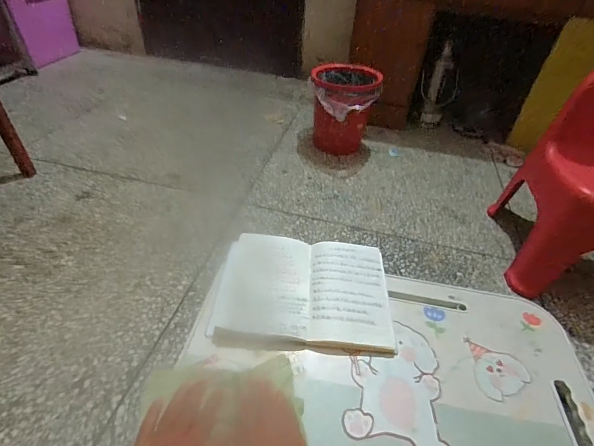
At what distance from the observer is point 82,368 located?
71.0 centimetres

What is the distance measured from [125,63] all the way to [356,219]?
4.749ft

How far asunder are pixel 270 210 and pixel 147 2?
4.403ft

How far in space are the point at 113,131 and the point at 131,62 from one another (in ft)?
2.093

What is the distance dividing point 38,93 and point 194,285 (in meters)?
1.266

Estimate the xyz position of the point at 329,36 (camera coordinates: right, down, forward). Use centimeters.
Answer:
(14.1, -80.0, 150.6)

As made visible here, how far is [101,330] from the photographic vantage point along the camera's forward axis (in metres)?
0.778

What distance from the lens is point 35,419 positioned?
2.097 ft

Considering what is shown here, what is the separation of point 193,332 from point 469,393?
0.403m

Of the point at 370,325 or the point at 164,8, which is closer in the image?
the point at 370,325

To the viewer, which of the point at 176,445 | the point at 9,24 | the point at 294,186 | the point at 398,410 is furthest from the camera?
the point at 9,24

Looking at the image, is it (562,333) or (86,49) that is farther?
(86,49)

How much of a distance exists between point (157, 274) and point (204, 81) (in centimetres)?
115.2

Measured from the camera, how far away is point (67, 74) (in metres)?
1.614

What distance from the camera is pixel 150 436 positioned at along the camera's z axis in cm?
40.0

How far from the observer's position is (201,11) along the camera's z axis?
1.704 metres

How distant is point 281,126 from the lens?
57.21 inches

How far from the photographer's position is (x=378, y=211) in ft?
3.686

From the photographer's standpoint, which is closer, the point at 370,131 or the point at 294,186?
the point at 294,186

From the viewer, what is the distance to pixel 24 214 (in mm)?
990

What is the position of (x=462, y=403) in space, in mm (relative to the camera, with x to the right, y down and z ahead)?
(226, 247, 480)

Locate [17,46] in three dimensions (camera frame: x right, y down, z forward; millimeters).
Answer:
(-1193, -754, 1497)

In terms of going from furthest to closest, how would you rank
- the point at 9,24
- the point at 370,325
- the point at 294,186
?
the point at 9,24, the point at 294,186, the point at 370,325
